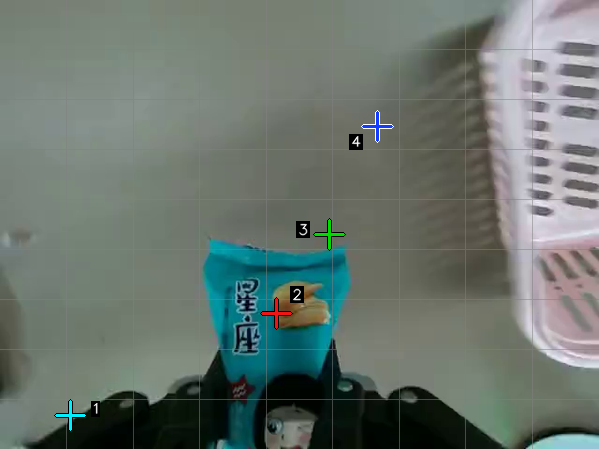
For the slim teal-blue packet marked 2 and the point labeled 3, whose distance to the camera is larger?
point labeled 3

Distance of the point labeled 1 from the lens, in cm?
72.9

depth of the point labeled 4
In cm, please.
37.5

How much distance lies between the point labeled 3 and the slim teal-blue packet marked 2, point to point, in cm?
31.4

